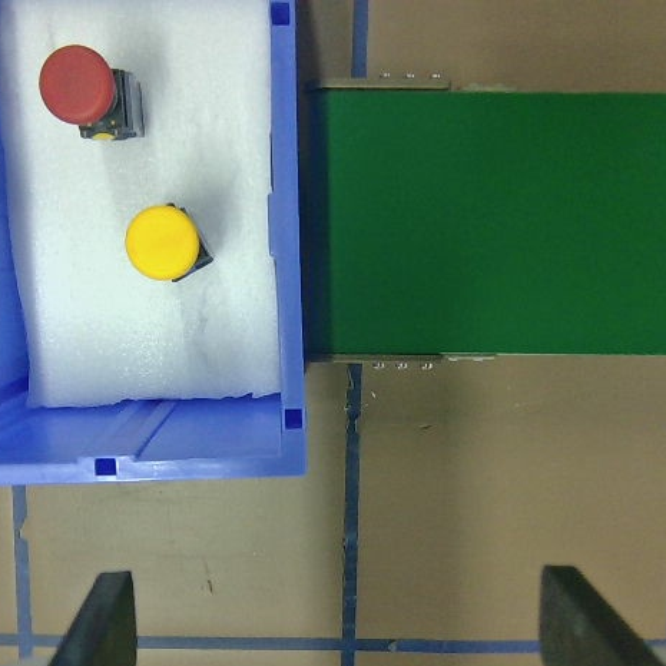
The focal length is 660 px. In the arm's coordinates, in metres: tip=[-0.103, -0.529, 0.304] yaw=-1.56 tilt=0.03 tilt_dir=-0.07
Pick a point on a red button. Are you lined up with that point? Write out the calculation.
Red button: at (78, 78)
Where the gripper would land: (307, 431)
Error right in the image ~ -0.112 m
Error up in the image ~ 0.180 m
Image right, in the arm's axes = (cos(yaw), sin(yaw)) = (cos(-1.56), sin(-1.56)) = (0.011, -1.000)
Image up, in the arm's axes = (-sin(yaw), cos(yaw)) = (1.000, 0.011)
Move = error right * image right + error up * image up = -0.112 * (0.011, -1.000) + 0.180 * (1.000, 0.011) = (0.179, 0.114) m
Goal = tip + move = (-0.103, -0.529) + (0.179, 0.114) = (0.076, -0.415) m
Distance to move = sqrt(0.179**2 + 0.114**2) = 0.212 m
Lined up (within 0.02 m)? 0.212 >= 0.02, so no
